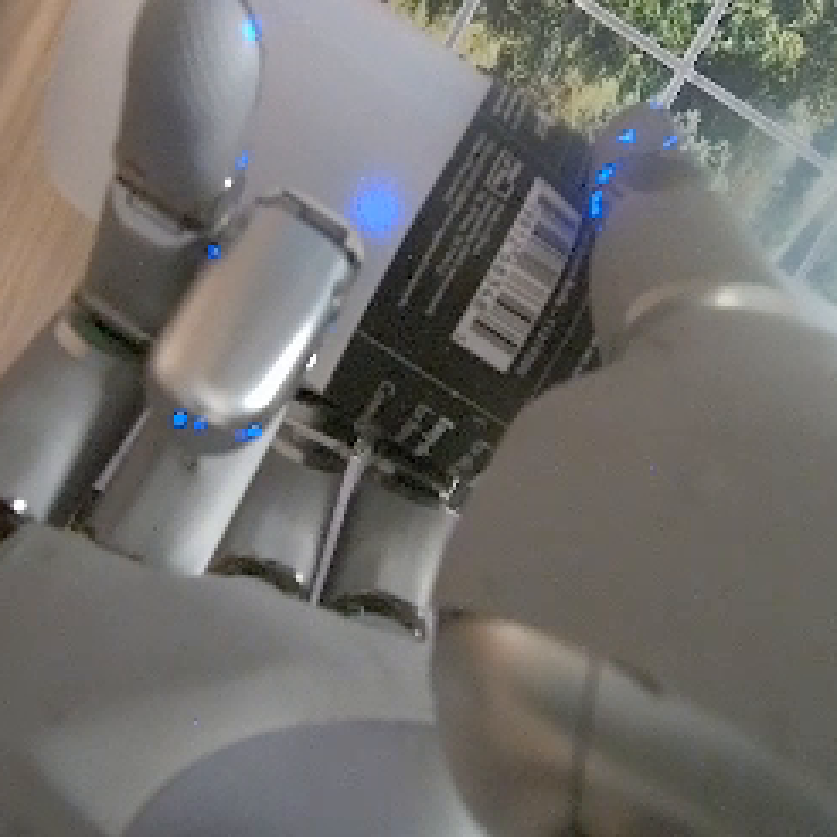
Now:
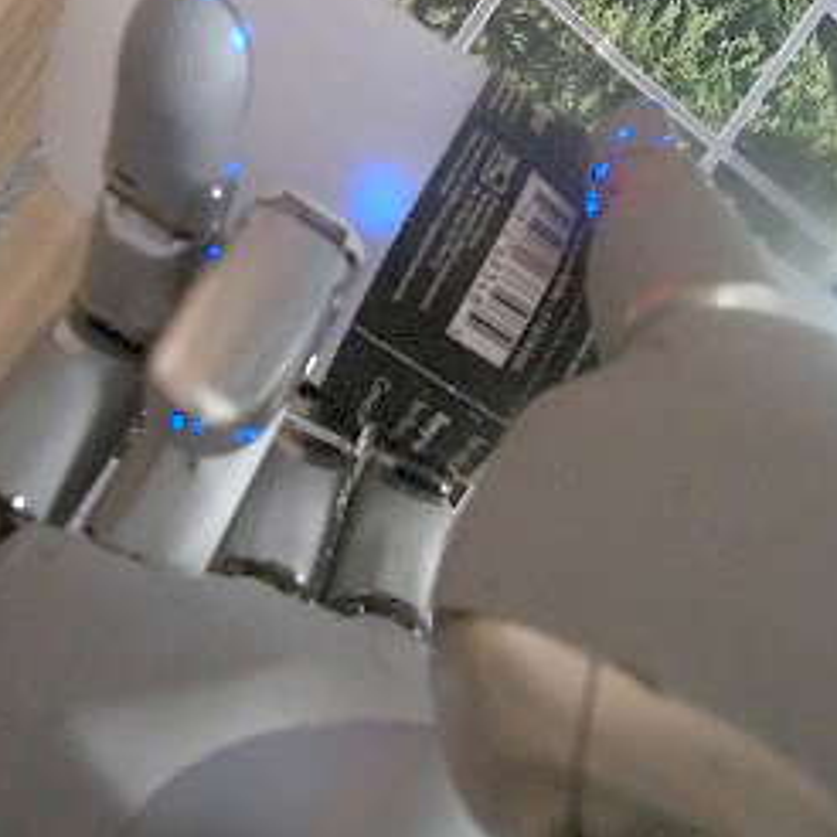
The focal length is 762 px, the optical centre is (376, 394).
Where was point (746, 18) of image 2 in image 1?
out of view
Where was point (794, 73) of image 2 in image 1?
[740, 0]
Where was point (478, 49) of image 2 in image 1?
[479, 16]
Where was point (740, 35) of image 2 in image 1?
out of view
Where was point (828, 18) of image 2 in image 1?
out of view
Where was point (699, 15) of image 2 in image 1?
out of view
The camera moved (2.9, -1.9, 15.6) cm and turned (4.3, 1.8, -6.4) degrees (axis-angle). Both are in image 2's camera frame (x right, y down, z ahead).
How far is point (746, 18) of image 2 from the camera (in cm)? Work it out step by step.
In image 1: out of view, so can't triangulate
Depth by eye ≈ 56.1 cm
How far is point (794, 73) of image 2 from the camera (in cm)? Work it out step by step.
In image 1: (740, 0)
Lens distortion: small, but non-square pixels can throw off triangulation
Depth by eye ≈ 56.7 cm
